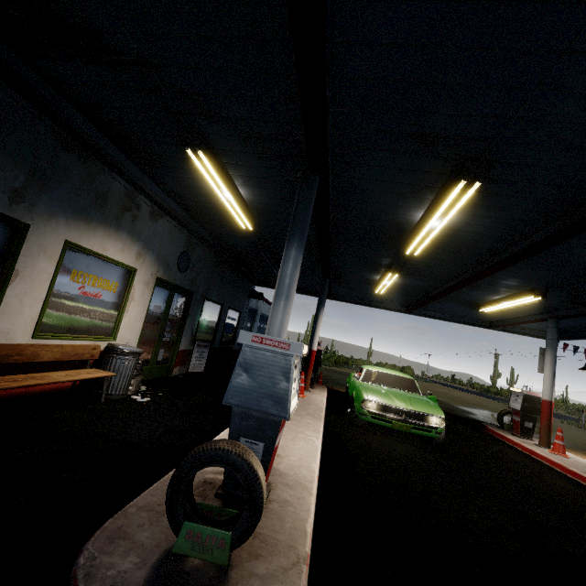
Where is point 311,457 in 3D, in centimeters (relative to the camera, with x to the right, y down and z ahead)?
(27, 232, 414)

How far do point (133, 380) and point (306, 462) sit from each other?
4.18 m

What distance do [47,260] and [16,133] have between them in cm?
169

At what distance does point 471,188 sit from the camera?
3.90 meters

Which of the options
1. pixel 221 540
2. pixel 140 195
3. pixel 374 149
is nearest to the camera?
pixel 221 540

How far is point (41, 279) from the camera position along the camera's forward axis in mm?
4371

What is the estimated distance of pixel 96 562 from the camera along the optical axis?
1.77 meters

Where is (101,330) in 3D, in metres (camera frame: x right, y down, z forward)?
(-3.75, 0.74, 5.73)

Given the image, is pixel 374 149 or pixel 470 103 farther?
pixel 374 149

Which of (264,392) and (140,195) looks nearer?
(264,392)

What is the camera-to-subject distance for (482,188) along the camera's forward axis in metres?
4.04

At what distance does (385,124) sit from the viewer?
3297 millimetres

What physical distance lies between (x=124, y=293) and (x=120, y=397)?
81.9 inches

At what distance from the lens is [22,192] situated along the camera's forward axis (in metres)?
3.91

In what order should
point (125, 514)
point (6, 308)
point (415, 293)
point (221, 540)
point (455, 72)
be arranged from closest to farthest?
point (221, 540)
point (125, 514)
point (455, 72)
point (6, 308)
point (415, 293)

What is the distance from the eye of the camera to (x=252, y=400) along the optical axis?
2699mm

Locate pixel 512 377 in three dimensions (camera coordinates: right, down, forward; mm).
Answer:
(57910, 22366, 77375)

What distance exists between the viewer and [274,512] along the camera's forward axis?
105 inches

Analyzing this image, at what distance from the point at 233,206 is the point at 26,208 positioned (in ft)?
10.7

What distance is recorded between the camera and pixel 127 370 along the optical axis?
559 cm

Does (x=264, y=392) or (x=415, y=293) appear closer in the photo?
(x=264, y=392)

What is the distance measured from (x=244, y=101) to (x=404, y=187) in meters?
2.53

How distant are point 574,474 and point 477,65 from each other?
8.90 metres
